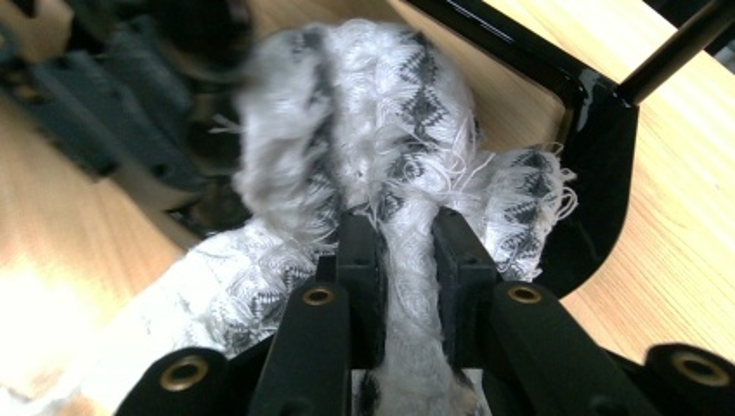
(1) Give the 3D distance separating the white patterned cloth seen at column 380, row 130 and the point at column 444, row 32. Use a full sentence.
Solution: The Euclidean distance from the white patterned cloth seen at column 380, row 130 to the point at column 444, row 32 measures 17.4 cm.
(2) The point at column 529, row 49 and the point at column 163, row 331: which one is nearer to the camera? Use a full sentence.
Solution: Of the point at column 529, row 49 and the point at column 163, row 331, the camera is closer to the point at column 163, row 331.
(3) Straight-line distance, the point at column 186, row 260 to the point at column 163, row 331? Use a full sentence.
Solution: Taking depth into account, the point at column 186, row 260 and the point at column 163, row 331 are 1.7 cm apart.
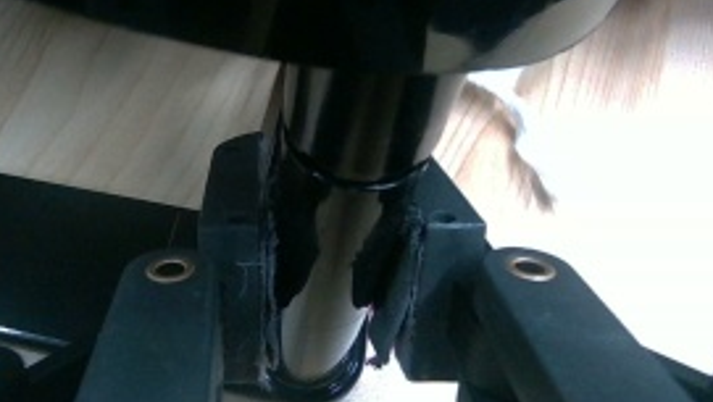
(4) Give the 3D distance separating the point at column 303, row 261 and the glossy black post seen at column 345, row 227. Use a full sentence.
Solution: The Euclidean distance from the point at column 303, row 261 to the glossy black post seen at column 345, row 227 measures 1.0 cm.
(5) The point at column 666, row 214 and the glossy black post seen at column 345, row 227: which one is nearer to the camera? Use a full sentence.
Solution: Of the point at column 666, row 214 and the glossy black post seen at column 345, row 227, the camera is closer to the glossy black post seen at column 345, row 227.
(6) Straight-line distance, the point at column 372, row 258 to the point at column 172, row 329? Use a full sentence.
Solution: Taking depth into account, the point at column 372, row 258 and the point at column 172, row 329 are 3.3 cm apart.
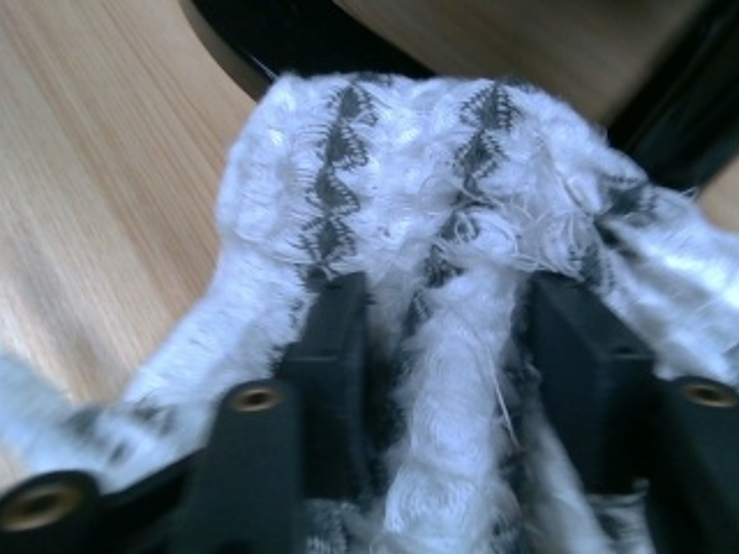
(7) Give the 3D distance separating the point at column 458, row 102 and the white cloth seen at column 428, row 162. Use a full sentence.
Solution: The Euclidean distance from the point at column 458, row 102 to the white cloth seen at column 428, row 162 measures 1.4 cm.
(8) The white cloth seen at column 428, row 162 and the point at column 428, row 58: which one is nearer to the camera? Use a full sentence.
Solution: Of the white cloth seen at column 428, row 162 and the point at column 428, row 58, the camera is closer to the white cloth seen at column 428, row 162.
(9) Straight-line distance, the point at column 541, row 292 to the point at column 100, row 236? Use a full sentence.
Solution: Taking depth into account, the point at column 541, row 292 and the point at column 100, row 236 are 10.5 cm apart.
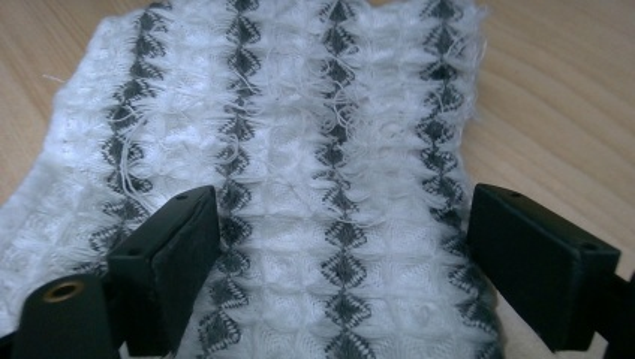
(10) Give the 3D distance separating the point at column 583, row 271 and the cloth seen at column 300, row 112. Use a full sentence.
Solution: The Euclidean distance from the point at column 583, row 271 to the cloth seen at column 300, row 112 measures 8.2 cm.
(11) The point at column 509, row 232 and the cloth seen at column 300, row 112: which one is nearer to the camera? Use a full sentence.
Solution: Of the point at column 509, row 232 and the cloth seen at column 300, row 112, the camera is closer to the point at column 509, row 232.
(12) Straight-line distance, the point at column 192, row 287 to the point at column 456, row 171? Use a full sentence.
Solution: Taking depth into account, the point at column 192, row 287 and the point at column 456, row 171 are 7.9 cm apart.
